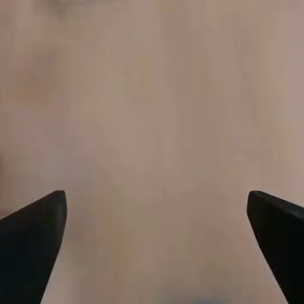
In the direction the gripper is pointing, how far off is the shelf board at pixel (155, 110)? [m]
0.090 metres.
